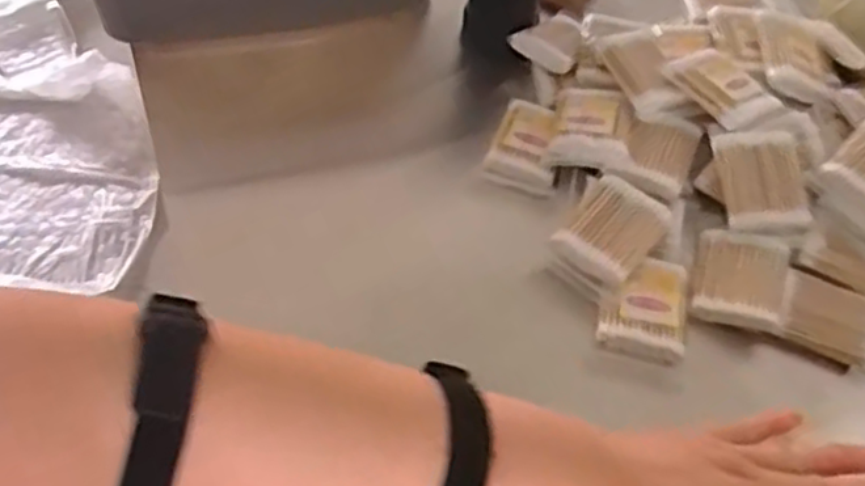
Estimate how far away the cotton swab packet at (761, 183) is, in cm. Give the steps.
Endpoints: (761, 130), (761, 234)
True span ≈ 7.7 cm
Apparent span = 234 - 130 = 104 px
Focal length ≈ 840 px
Depth = focal length · true span / apparent span = 840 · 7.7 / 104 = 62.2 cm
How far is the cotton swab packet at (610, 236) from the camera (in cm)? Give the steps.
Endpoints: (638, 190), (576, 285)
True span ≈ 8.5 cm
Apparent span = √((638 - 576)² + (285 - 190)²) = 113 px
Depth = focal length · true span / apparent span = 840 · 8.5 / 113 = 63.2 cm
